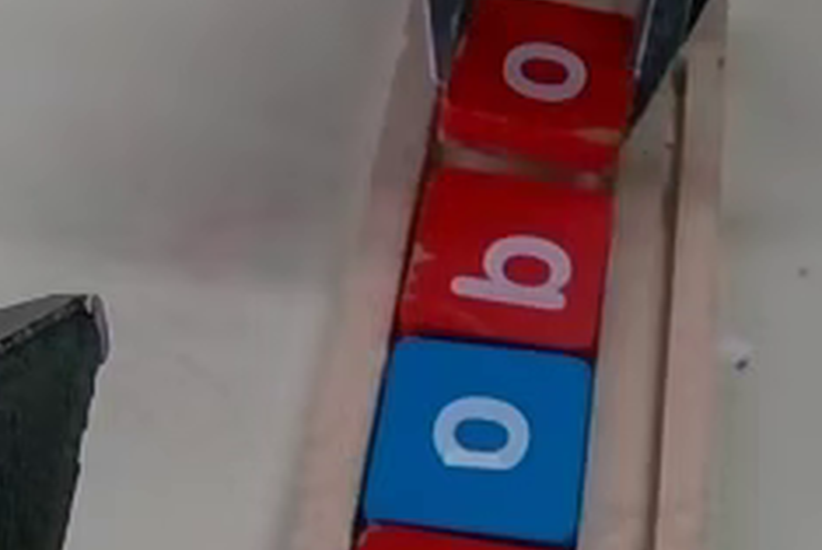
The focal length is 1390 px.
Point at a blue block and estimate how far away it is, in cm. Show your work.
Pixel: (477, 429)
Edges: (376, 425), (587, 455)
Span in the image = √((587 − 376)² + (455 − 425)²) = 213 px
Actual span ≈ 3.1 cm
Distance = focal length × actual span ÷ span in the image = 1390 × 3.1 ÷ 213 = 20.2 cm
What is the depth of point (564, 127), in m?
0.229
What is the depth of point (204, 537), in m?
0.197
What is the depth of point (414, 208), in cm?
22.9
